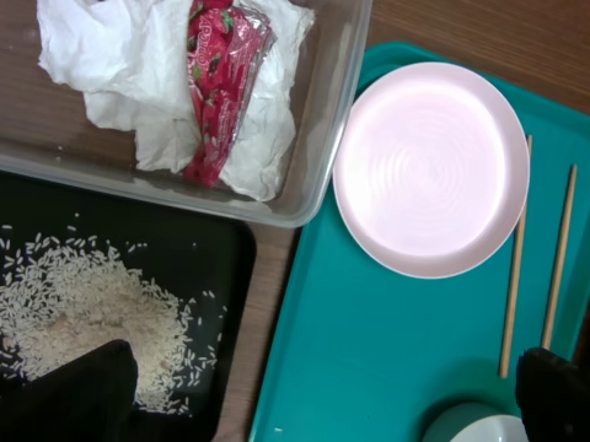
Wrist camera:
**to reach the black tray at (33, 204) do the jaws go right?**
No.

**In 3D, how far are the fingertips from the wooden chopstick at (574, 170)?**
41 cm.

**How far ahead, along the approach direction, is the black tray at (33, 204) from the gripper fingers?**
20 cm.

